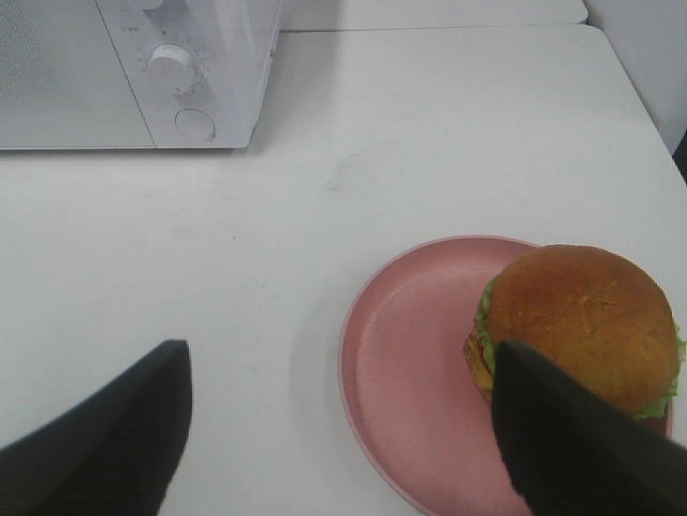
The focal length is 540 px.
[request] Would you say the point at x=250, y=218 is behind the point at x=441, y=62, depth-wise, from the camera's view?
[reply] no
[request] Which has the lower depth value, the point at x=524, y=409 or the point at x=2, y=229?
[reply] Between the point at x=2, y=229 and the point at x=524, y=409, the nearer to the camera turns out to be the point at x=524, y=409.
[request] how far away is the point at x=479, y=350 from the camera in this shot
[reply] The range from the camera to the point at x=479, y=350 is 339 millimetres.
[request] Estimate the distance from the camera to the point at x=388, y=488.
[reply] The scene depth at the point at x=388, y=488 is 327 millimetres.
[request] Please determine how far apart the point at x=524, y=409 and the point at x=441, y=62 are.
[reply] Measured in 3D, the distance from the point at x=524, y=409 to the point at x=441, y=62 is 587 millimetres.
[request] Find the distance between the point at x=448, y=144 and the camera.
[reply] Measured from the camera, the point at x=448, y=144 is 536 millimetres away.
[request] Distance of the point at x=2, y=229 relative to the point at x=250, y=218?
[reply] The estimated distance from the point at x=2, y=229 to the point at x=250, y=218 is 225 millimetres.
